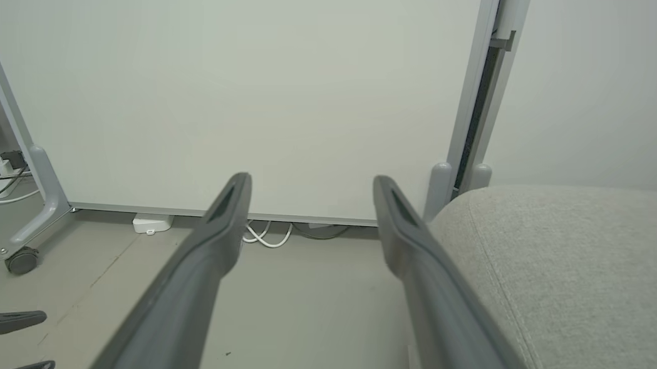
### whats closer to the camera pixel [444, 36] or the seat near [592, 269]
seat near [592, 269]

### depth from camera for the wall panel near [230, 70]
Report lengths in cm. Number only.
57.8

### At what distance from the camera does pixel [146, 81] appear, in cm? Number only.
59.7

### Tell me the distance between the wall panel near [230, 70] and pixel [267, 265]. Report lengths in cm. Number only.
44.2

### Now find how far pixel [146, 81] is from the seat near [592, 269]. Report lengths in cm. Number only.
73.7

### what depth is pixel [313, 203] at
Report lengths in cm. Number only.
73.6

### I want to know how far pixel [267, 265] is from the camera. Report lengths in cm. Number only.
72.8

